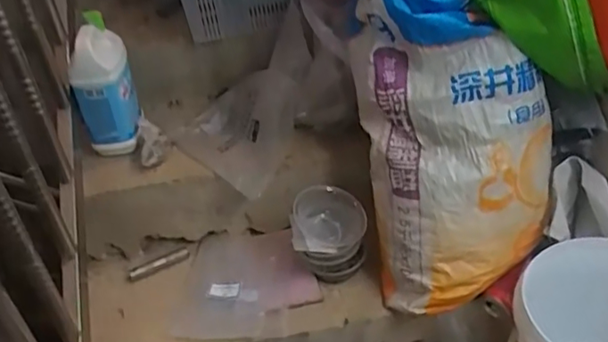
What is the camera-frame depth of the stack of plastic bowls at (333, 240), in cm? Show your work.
Edges: (328, 185), (328, 282)
Physical span across the line of sight ≈ 17.1 cm
Span in pixels = 282 - 185 = 97 px
Focal length ≈ 580 px
Depth = focal length * physical span / span in pixels = 580 * 17.1 / 97 = 102.2 cm
